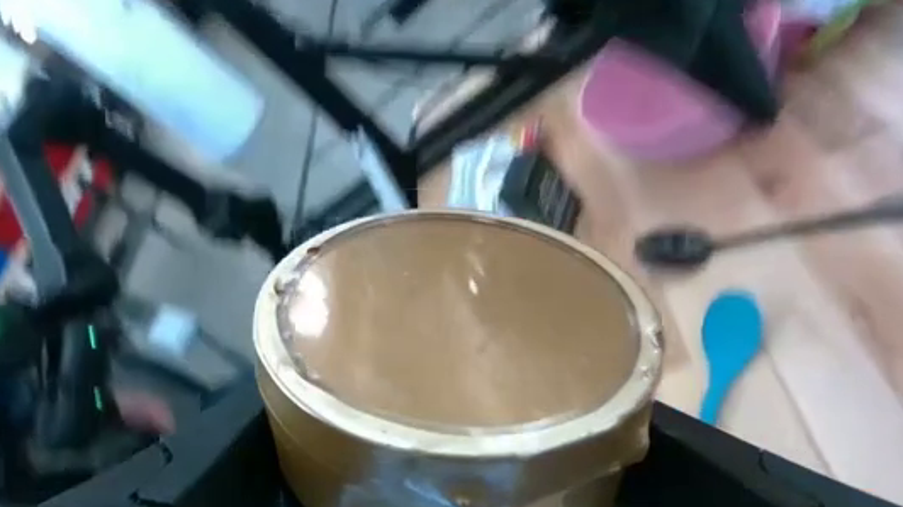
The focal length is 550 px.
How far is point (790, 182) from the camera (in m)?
0.397
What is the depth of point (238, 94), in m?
4.166
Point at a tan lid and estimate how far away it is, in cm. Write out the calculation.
Pixel: (460, 336)
Endpoints: (255, 333), (659, 333)
Size in pixels = 659 - 255 = 404 px
Actual size ≈ 5.8 cm
Distance = focal length × actual size / size in pixels = 550 × 5.8 / 404 = 7.9 cm
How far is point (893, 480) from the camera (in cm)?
28.1
